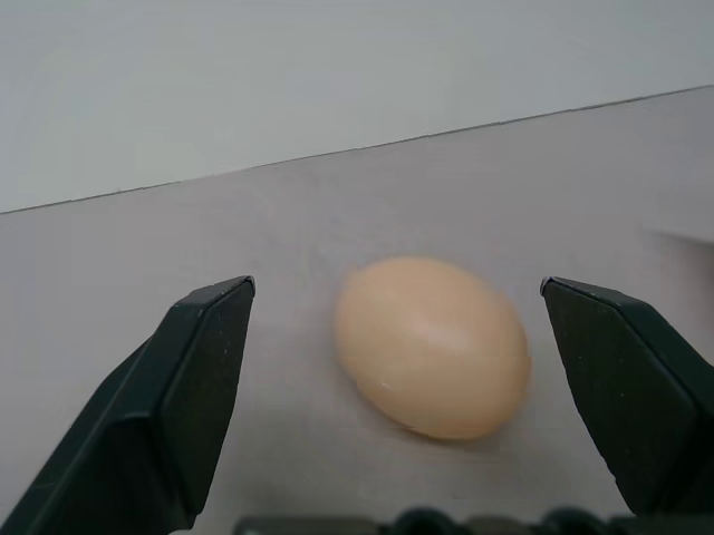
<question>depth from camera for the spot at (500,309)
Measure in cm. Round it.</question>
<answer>11 cm</answer>
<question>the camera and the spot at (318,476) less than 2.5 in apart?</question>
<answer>no</answer>
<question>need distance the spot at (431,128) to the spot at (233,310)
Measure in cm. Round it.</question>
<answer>17 cm</answer>
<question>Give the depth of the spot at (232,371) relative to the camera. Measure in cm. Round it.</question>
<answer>8 cm</answer>
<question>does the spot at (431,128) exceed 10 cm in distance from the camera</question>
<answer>yes</answer>
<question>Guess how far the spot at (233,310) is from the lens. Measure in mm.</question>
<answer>85 mm</answer>
